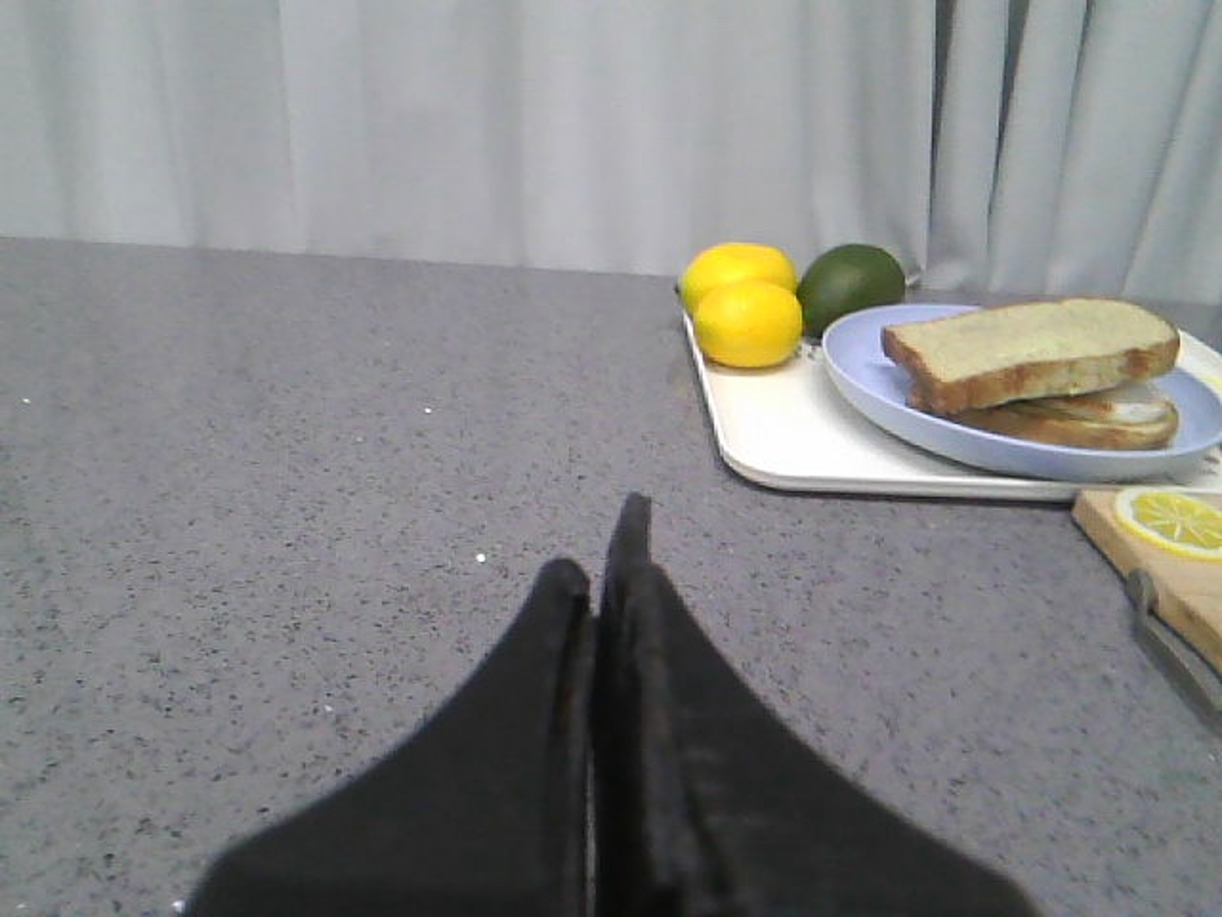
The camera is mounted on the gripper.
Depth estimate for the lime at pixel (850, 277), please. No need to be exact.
Maybe 63 centimeters.

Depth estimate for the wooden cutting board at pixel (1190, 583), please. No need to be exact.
Maybe 40 centimeters.

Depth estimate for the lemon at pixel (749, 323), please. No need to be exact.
Maybe 58 centimeters.

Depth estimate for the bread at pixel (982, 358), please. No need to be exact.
Maybe 51 centimeters.

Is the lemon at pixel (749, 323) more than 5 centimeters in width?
yes

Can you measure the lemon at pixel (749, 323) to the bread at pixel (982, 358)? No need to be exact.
The distance is about 14 centimeters.

